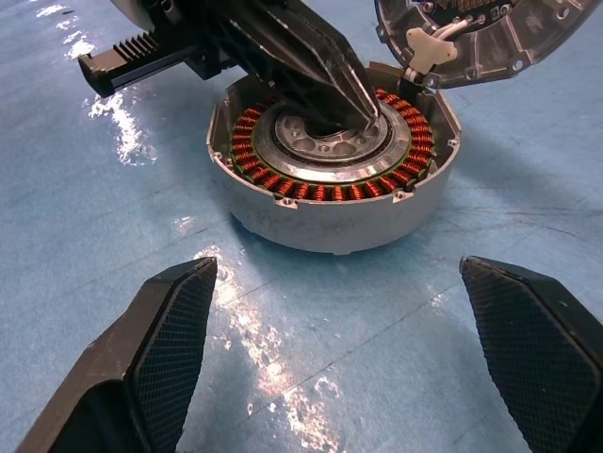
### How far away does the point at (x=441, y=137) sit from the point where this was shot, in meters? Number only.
0.142

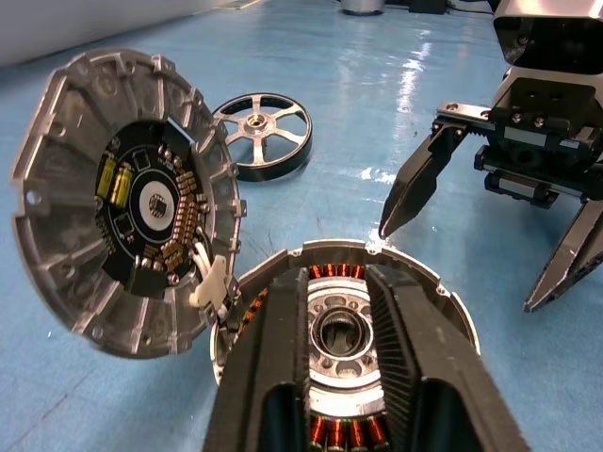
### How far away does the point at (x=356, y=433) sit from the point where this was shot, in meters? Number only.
0.113

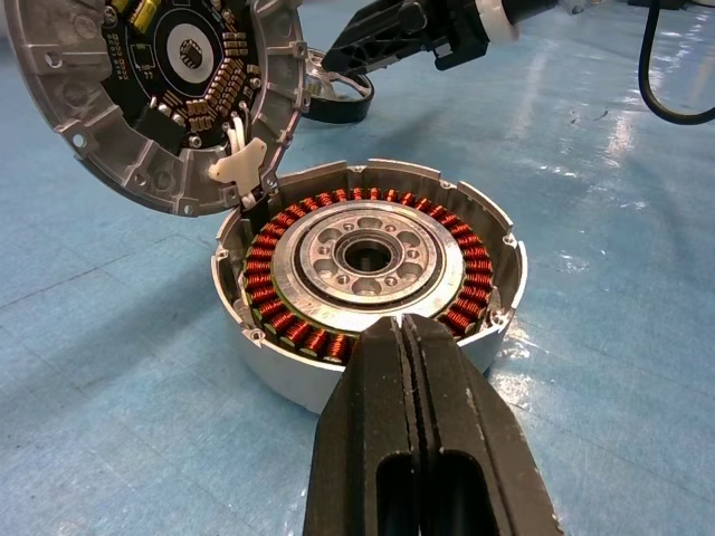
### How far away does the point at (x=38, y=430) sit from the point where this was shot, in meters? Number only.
0.122

